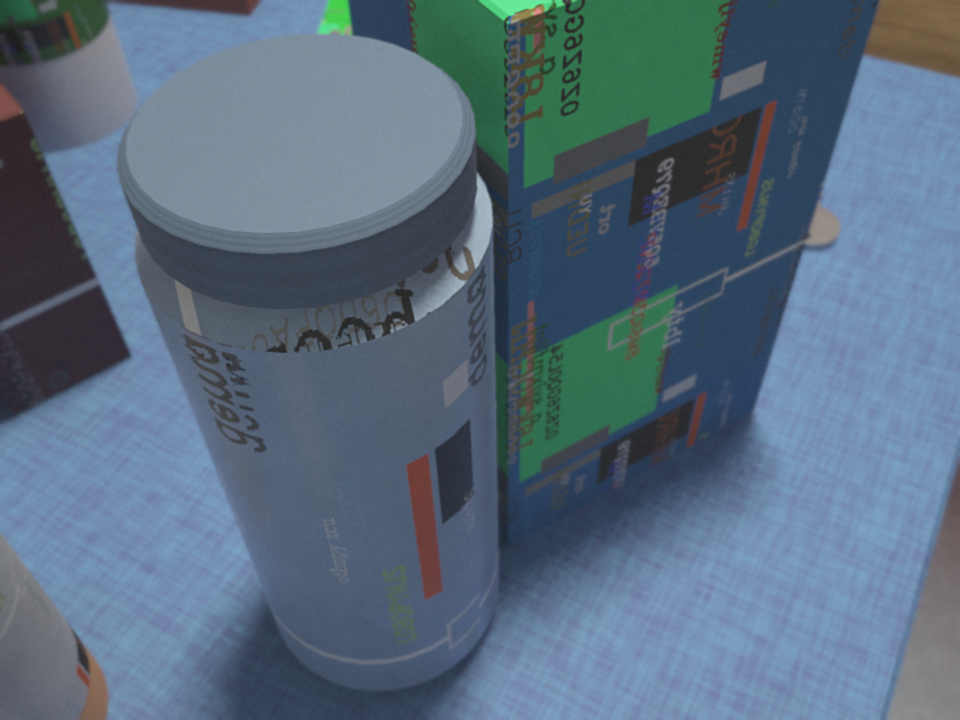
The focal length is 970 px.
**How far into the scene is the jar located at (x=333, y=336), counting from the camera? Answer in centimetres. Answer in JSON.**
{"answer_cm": 14.7}

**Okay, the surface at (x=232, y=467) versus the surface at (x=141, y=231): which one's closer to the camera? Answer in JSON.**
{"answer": "surface at (x=141, y=231)"}

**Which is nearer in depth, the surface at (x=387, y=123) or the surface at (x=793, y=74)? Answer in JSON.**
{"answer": "surface at (x=387, y=123)"}

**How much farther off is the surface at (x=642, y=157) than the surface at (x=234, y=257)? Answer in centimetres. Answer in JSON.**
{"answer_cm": 5.7}

